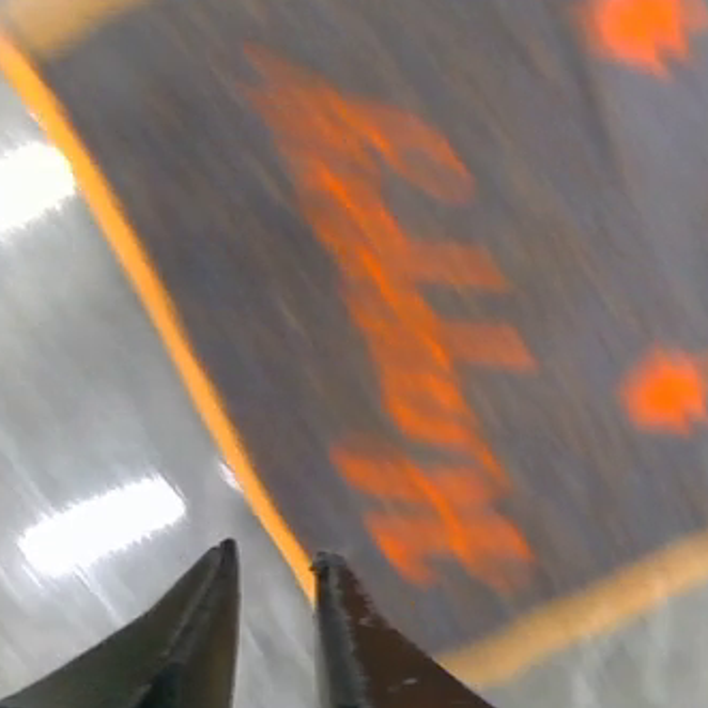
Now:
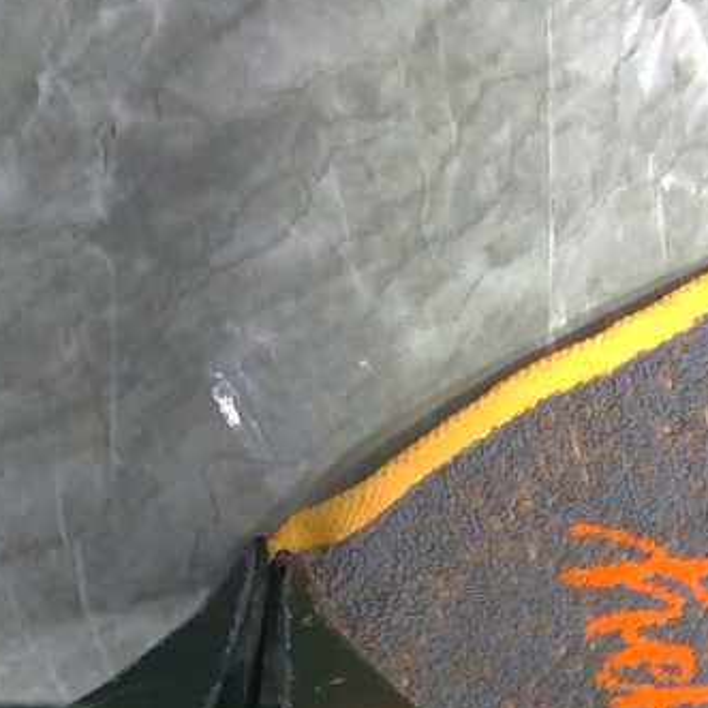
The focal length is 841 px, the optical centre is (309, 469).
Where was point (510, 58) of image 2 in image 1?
out of view
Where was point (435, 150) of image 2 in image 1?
out of view
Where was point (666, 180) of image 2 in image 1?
out of view
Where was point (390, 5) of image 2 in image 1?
out of view
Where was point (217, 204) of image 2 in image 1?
out of view
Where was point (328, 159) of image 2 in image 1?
out of view
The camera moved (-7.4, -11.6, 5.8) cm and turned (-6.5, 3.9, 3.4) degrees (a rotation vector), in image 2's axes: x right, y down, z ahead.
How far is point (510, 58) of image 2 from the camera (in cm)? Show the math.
Same point in image 1: out of view, so can't triangulate
Depth ≈ 12.9 cm
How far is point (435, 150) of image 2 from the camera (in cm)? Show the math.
Same point in image 1: out of view, so can't triangulate
Depth ≈ 13.2 cm
